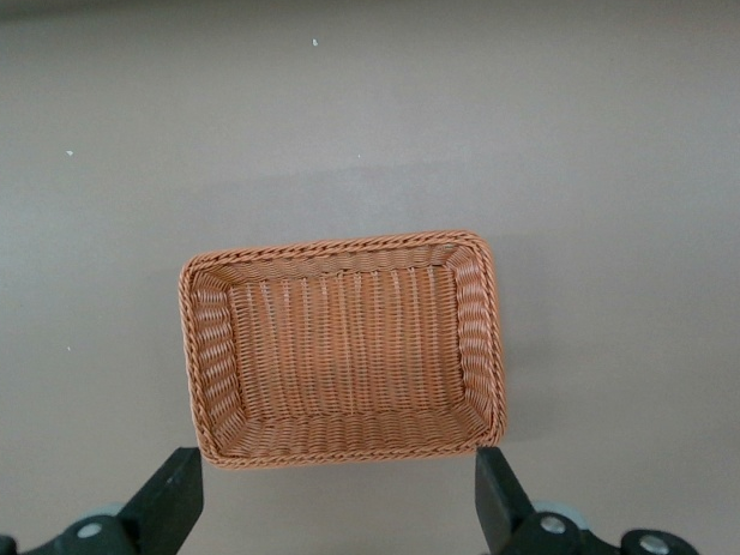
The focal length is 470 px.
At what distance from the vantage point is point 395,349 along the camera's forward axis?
54.5 centimetres

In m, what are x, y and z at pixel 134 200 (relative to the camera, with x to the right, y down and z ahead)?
(-0.281, -0.092, 0.554)

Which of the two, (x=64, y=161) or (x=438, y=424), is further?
(x=64, y=161)

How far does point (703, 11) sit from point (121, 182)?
2.288 feet

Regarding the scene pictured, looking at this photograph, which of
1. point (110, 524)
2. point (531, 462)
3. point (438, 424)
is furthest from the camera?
point (531, 462)

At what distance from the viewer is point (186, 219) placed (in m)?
0.553

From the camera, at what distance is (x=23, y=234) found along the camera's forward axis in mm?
561

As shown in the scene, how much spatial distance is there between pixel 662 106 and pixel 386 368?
438 mm

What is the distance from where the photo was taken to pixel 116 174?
55.3 cm

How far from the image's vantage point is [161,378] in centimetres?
56.0

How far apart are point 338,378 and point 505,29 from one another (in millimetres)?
447

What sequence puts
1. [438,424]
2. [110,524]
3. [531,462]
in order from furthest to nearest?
[531,462], [438,424], [110,524]

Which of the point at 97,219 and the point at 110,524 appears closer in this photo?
the point at 110,524

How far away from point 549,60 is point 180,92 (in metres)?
0.431

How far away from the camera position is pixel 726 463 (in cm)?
54.6

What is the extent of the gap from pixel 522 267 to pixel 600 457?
24.7cm

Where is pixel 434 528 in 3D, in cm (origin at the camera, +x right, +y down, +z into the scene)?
(7.8, 30.2, 55.4)

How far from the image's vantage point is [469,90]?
1.758ft

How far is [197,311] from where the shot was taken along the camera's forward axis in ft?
1.645

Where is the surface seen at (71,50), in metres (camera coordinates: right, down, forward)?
(-0.354, -0.269, 0.548)

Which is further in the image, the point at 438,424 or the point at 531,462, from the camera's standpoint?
the point at 531,462

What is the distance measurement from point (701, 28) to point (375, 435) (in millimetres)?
585

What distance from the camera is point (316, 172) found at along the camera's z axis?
0.546 meters
